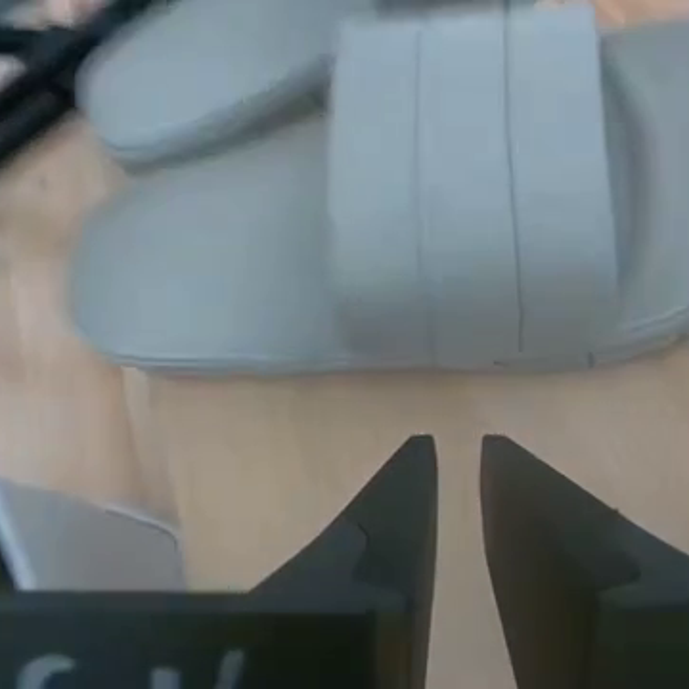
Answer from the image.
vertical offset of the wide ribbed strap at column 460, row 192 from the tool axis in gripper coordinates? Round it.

Go 0.04m up.

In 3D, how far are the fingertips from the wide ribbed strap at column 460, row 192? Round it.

Something like 0.07m.

